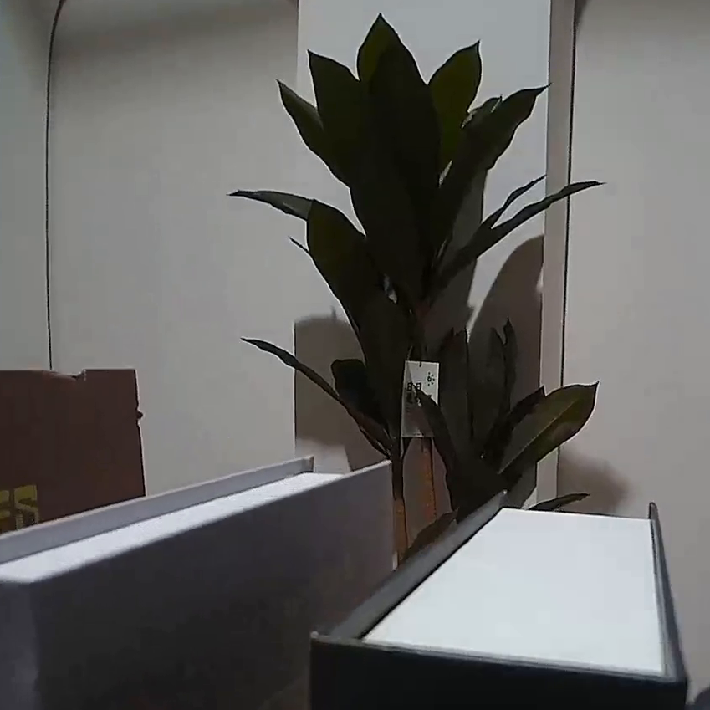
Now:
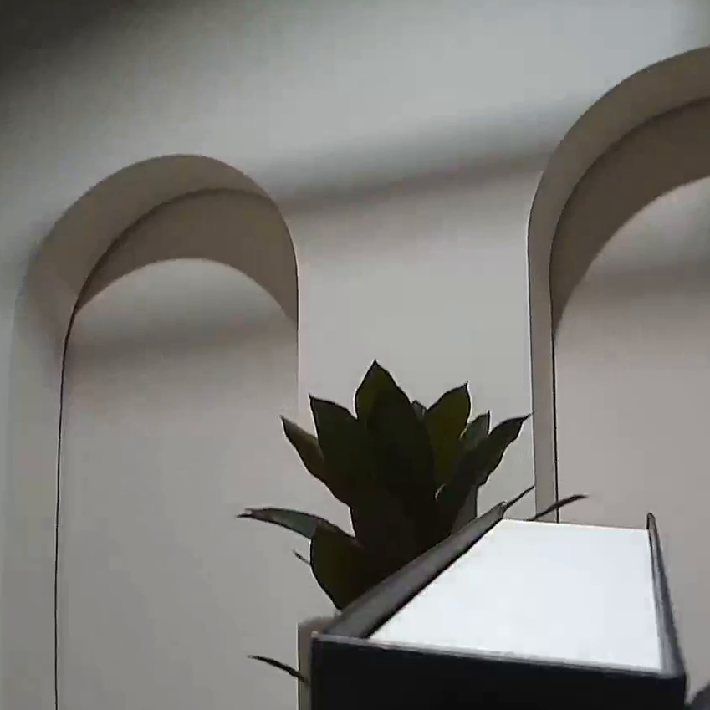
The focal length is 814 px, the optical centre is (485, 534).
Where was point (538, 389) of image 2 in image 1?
[557, 73]
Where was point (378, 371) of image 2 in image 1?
[382, 27]
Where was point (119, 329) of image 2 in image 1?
[108, 16]
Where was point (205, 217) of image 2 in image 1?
out of view
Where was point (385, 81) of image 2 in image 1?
out of view
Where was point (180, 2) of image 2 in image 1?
out of view
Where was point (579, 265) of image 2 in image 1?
out of view
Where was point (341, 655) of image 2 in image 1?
on the gripper
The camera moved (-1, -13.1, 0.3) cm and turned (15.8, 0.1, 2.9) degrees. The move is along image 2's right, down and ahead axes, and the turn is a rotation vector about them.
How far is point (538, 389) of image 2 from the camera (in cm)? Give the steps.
Same point in image 1: (557, 73)
Lens distortion: too large to triangulate
Depth by eye ≈ 158.6 cm
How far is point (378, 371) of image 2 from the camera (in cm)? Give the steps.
Same point in image 1: (382, 27)
Lens distortion: too large to triangulate
Depth by eye ≈ 122.0 cm
